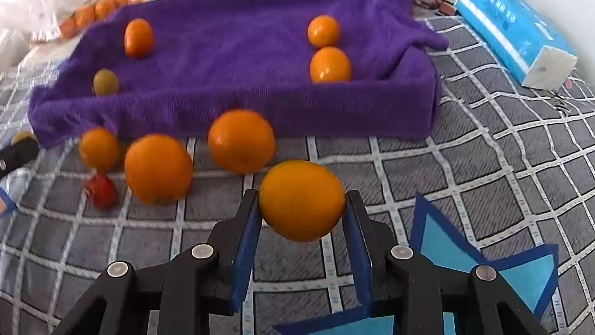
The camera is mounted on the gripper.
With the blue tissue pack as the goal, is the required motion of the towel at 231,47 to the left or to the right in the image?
right
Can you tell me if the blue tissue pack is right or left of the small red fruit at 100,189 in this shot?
right
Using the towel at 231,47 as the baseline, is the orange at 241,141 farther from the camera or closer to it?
closer
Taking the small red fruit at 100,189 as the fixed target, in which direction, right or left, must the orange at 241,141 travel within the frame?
left
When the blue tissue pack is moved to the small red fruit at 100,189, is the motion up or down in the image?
down
